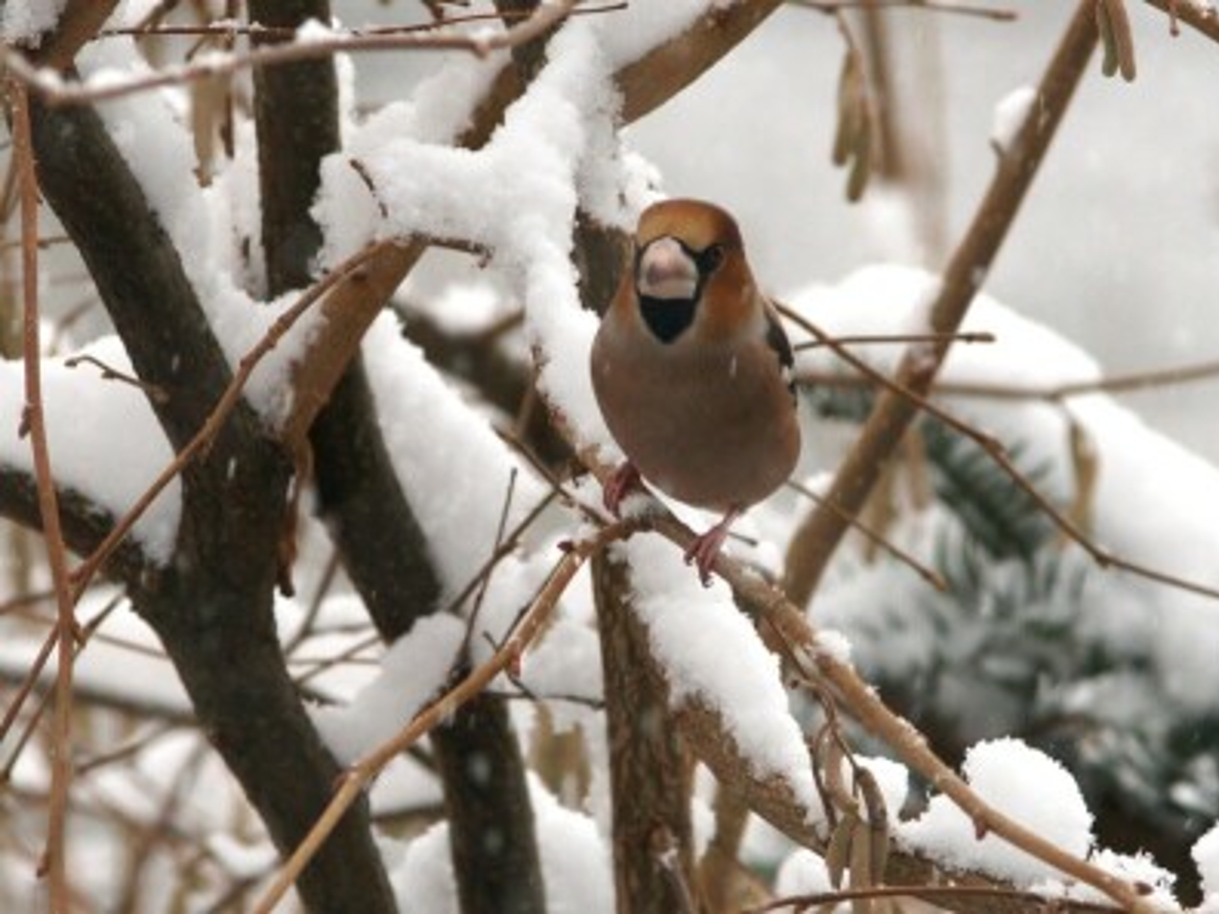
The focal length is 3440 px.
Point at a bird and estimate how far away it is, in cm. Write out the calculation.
Location: (697, 373)
Edges: (675, 198), (709, 583)
Size in the image = √((709 − 675)² + (583 − 198)²) = 386 px
Real size ≈ 17.1 cm
Depth = focal length × real size / size in the image = 3440 × 17.1 / 386 = 152.4 cm
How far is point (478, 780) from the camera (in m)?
1.803
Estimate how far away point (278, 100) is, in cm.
170.4
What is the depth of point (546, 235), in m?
1.381
